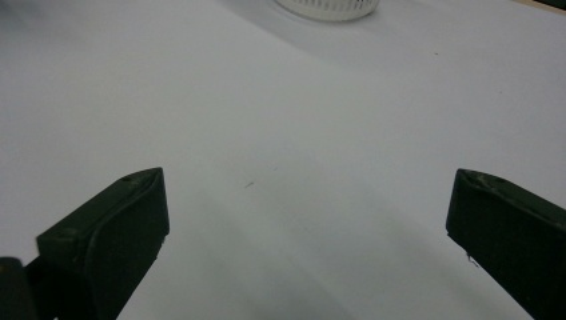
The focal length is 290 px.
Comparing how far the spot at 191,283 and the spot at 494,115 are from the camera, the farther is the spot at 494,115.
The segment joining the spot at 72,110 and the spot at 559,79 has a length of 39.3 cm.
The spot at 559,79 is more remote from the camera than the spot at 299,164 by 6.7 cm.
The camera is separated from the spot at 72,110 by 20.7 cm.
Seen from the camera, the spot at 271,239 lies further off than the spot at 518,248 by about 8.3 cm.
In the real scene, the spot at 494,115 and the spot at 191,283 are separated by 23.7 cm, point to point.
